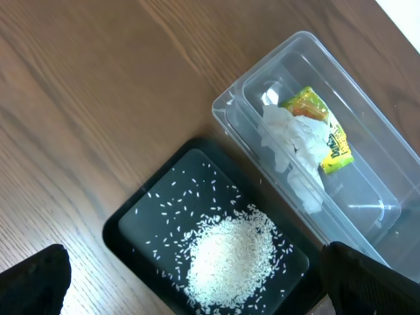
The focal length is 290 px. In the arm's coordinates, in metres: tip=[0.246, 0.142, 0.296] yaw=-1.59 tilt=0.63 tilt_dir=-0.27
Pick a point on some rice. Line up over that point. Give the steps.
Rice: pixel (231, 257)
Going straight down, the gripper lands at: (152, 214)
Gap right in the picture ≈ 0.112 m
Gap up in the picture ≈ -0.060 m
Picture right, in the arm's axes = (cos(yaw), sin(yaw)) = (cos(-1.59), sin(-1.59)) = (-0.019, -1.000)
Picture up, in the arm's axes = (-sin(yaw), cos(yaw)) = (1.000, -0.019)
Move = gap right × picture right + gap up × picture up = 0.112 × (-0.019, -1.000) + (-0.060) × (1.000, -0.019) = (-0.062, -0.111) m
Target = tip + move = (0.246, 0.142) + (-0.062, -0.111) = (0.184, 0.031) m
Length of the move = √((-0.062)² + (-0.111)²) = 0.127 m
Already lined up (within 0.02 m)? 0.127 ≥ 0.02, so no
